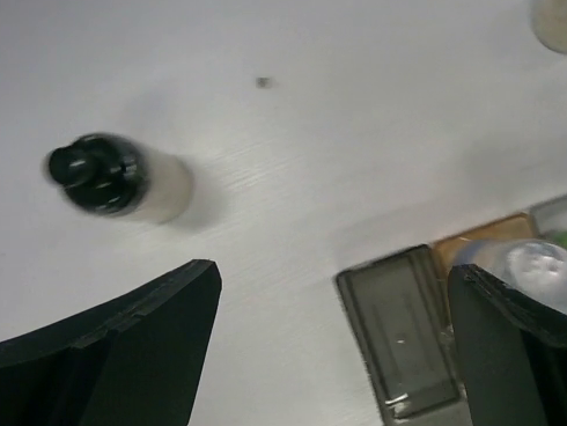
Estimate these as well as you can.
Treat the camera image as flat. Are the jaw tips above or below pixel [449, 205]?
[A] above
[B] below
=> B
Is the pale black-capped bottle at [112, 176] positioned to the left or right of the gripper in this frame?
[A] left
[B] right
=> A
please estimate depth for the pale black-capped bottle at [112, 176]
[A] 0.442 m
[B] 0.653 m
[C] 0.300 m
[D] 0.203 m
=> C
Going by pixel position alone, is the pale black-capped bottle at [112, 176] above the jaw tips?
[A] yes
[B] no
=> A
